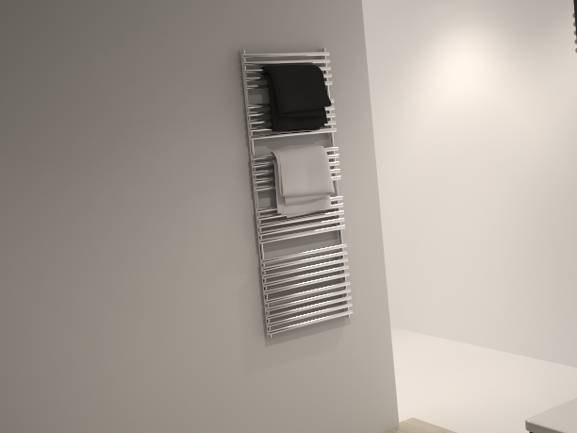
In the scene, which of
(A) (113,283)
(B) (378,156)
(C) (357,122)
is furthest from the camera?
(B) (378,156)

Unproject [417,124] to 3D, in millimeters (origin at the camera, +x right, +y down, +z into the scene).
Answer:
(895, -635, 5748)

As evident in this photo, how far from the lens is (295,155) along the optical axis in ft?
12.4

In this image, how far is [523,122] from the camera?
495 centimetres

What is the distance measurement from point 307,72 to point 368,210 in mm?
778

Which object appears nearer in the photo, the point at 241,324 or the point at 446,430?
the point at 241,324

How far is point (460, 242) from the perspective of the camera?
5.56 m

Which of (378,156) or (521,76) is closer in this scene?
(521,76)

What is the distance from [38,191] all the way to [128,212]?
0.37 metres

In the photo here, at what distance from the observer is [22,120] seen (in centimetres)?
319

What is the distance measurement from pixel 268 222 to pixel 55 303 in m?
0.98

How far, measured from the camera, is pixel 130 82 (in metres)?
3.42

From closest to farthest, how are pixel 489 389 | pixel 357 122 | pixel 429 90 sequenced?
1. pixel 357 122
2. pixel 489 389
3. pixel 429 90

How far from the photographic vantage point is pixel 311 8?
3888 mm

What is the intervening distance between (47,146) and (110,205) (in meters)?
0.34

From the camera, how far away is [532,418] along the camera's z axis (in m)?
2.32

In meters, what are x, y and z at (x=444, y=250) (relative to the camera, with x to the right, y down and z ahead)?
(1.07, 0.23, 5.70)

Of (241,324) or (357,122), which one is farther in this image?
(357,122)

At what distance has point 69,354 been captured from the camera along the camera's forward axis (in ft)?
10.9

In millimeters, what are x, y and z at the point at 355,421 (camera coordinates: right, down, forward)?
(329, 987, 4112)

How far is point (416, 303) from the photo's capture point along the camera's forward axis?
6024 millimetres

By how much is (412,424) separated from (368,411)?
0.92 ft

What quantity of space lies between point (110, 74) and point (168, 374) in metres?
1.26
